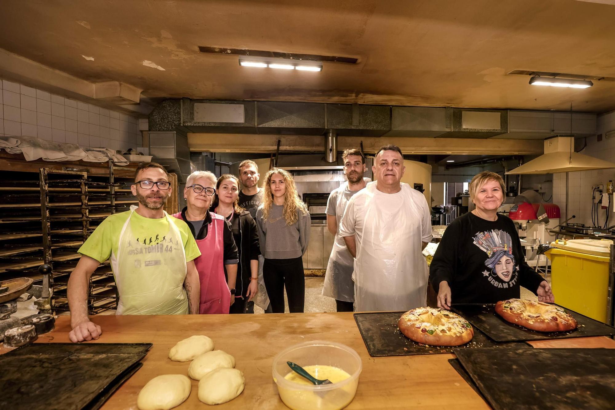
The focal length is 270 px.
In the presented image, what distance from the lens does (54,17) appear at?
93.8 inches

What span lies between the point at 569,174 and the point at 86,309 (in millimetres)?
7437

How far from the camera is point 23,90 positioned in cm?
325

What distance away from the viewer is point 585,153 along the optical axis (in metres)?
5.34

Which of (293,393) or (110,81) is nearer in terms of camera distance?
(293,393)

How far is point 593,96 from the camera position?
4.22 meters

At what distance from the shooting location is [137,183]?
1.49m

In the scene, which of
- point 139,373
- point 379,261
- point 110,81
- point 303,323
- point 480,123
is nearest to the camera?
point 139,373

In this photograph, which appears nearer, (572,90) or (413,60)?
(413,60)

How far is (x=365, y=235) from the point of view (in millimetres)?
1893

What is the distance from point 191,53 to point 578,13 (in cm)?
366

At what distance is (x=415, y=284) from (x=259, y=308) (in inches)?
97.2

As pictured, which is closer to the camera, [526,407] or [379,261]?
[526,407]

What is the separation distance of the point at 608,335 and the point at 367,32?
2.73 metres

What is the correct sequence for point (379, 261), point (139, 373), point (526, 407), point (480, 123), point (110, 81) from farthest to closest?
point (480, 123), point (110, 81), point (379, 261), point (139, 373), point (526, 407)

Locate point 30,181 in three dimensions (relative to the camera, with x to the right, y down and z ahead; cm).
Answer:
(-281, -24, 273)

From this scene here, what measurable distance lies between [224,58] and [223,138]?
2.05 metres

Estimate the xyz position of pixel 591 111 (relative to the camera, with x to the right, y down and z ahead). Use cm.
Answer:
(515, -170, 489)

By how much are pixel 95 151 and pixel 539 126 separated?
714 cm

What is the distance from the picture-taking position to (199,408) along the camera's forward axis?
0.78 m

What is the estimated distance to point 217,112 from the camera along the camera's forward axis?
433cm

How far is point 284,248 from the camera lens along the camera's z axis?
2.47m

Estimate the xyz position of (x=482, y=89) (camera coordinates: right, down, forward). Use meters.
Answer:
(2.58, -1.71, 3.96)
